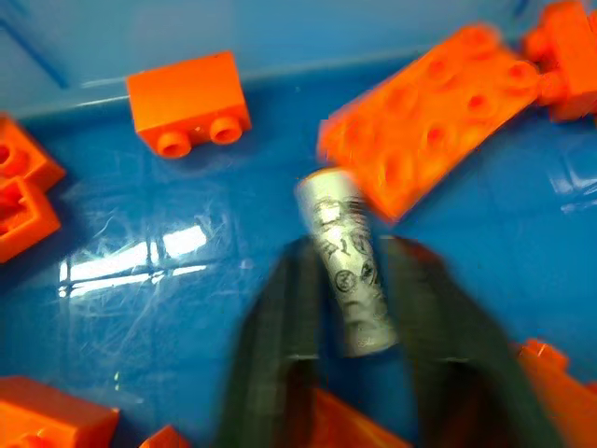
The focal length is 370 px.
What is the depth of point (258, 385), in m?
0.060
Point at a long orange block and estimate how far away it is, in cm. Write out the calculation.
Location: (403, 134)
Edge pixels: (396, 75), (466, 154)
Apparent size = sqrt((466 - 396)**2 + (154 - 75)**2) = 106 px
Actual size ~ 3.0 cm
Depth = focal length * actual size / apparent size = 370 * 3.0 / 106 = 10.5 cm
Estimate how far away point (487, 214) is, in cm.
11.0
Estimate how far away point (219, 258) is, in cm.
10.9
